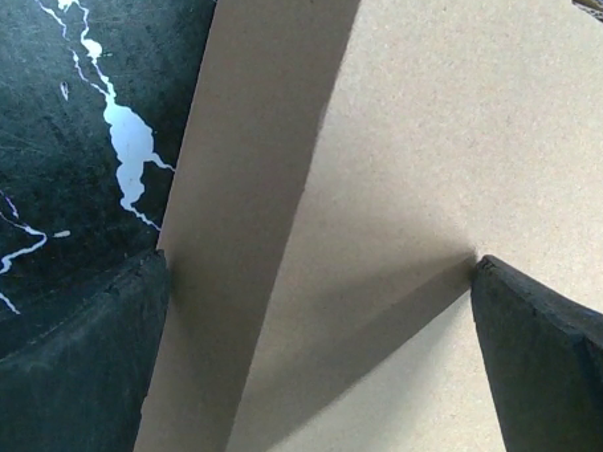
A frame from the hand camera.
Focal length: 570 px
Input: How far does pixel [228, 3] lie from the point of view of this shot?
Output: Around 14.1 cm
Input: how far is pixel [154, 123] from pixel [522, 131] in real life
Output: Around 9.4 cm
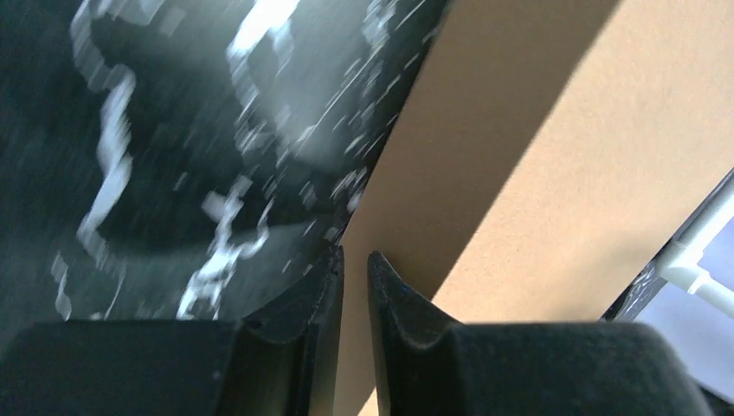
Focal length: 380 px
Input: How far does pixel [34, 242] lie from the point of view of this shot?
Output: Around 11.3 cm
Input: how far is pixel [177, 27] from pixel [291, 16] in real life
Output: Around 3.3 cm
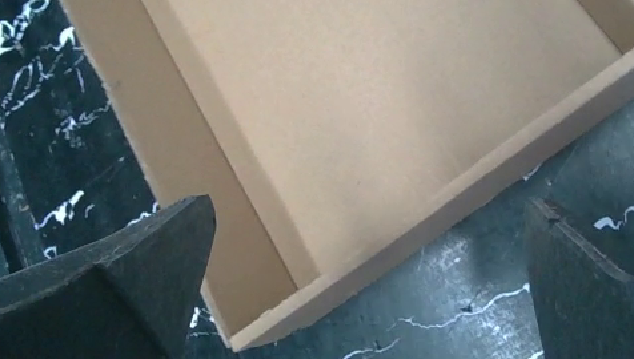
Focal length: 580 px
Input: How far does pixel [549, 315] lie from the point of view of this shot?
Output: Around 12.2 cm
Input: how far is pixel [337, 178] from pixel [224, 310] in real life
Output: Around 7.8 cm
